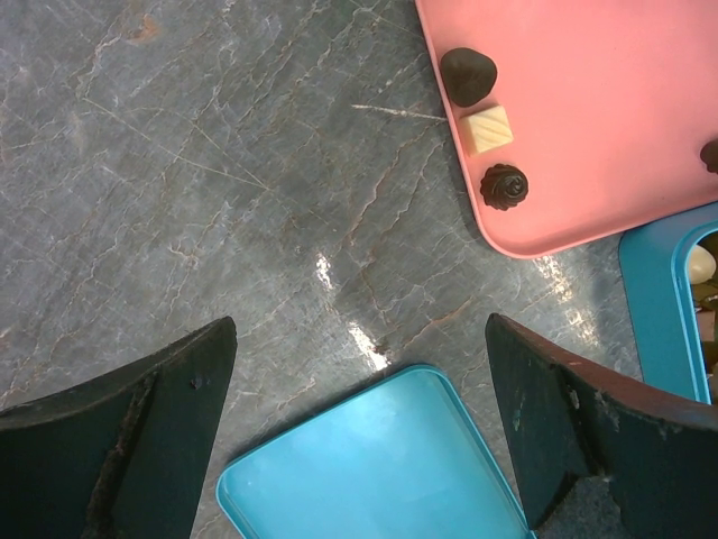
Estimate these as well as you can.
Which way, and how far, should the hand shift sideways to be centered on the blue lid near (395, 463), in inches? Right by 0.9 inches
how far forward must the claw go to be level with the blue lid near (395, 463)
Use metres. Approx. 0.015 metres
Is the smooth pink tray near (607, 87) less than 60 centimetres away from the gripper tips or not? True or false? True
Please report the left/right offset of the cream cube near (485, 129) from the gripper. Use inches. Right by 2.9 inches
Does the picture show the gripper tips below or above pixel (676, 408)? Above
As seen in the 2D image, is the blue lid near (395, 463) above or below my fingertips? Below
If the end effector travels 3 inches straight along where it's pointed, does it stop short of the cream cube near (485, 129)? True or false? True
